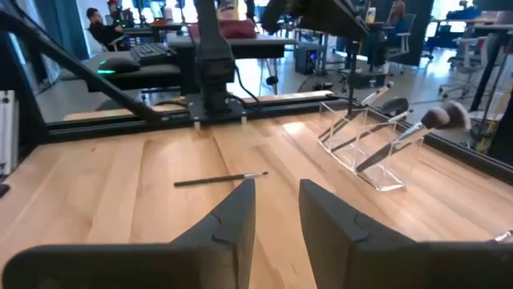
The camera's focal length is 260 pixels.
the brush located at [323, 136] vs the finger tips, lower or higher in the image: higher
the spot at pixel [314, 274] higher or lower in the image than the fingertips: lower
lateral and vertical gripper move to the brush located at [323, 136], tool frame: right: 13.0 centimetres; down: 11.4 centimetres
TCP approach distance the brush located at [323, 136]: 41.1 centimetres
